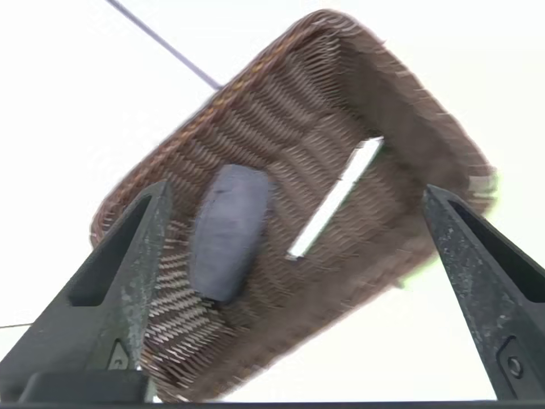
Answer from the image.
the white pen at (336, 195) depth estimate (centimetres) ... 34.3
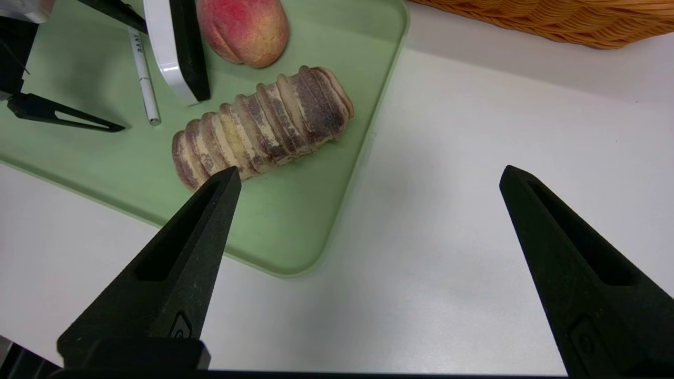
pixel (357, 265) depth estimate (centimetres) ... 27.6
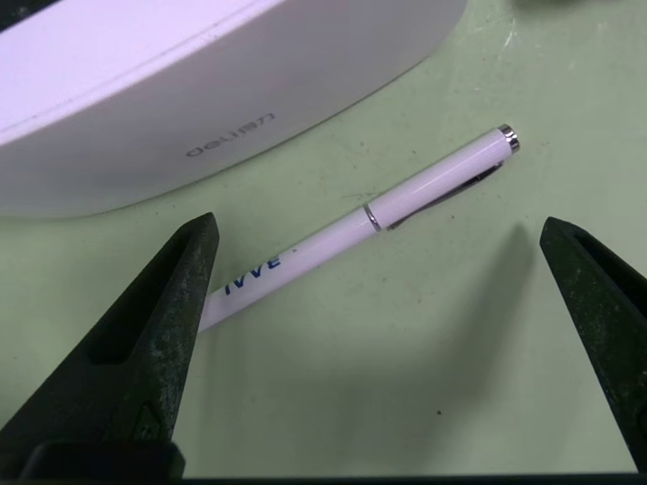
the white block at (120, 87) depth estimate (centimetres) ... 7.2
